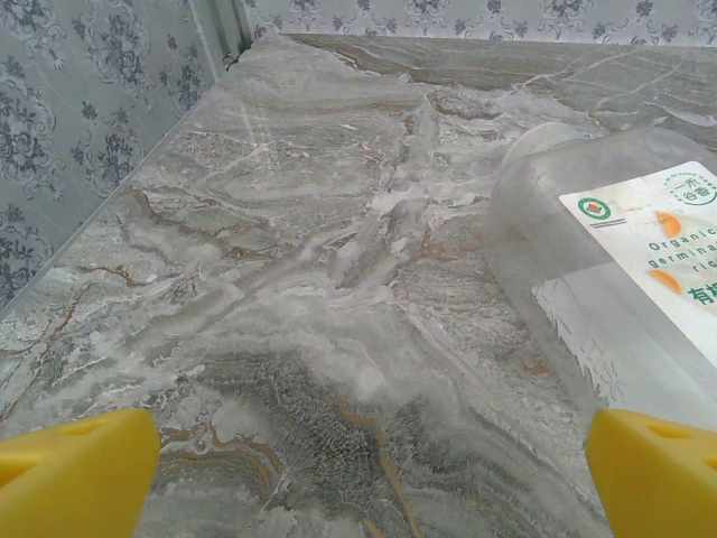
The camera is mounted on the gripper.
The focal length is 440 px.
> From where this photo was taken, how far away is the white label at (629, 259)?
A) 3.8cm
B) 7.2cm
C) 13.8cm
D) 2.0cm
C)
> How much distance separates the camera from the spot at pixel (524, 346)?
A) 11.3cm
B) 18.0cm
B)
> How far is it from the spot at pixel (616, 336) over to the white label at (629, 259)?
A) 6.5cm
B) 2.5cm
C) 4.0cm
B)
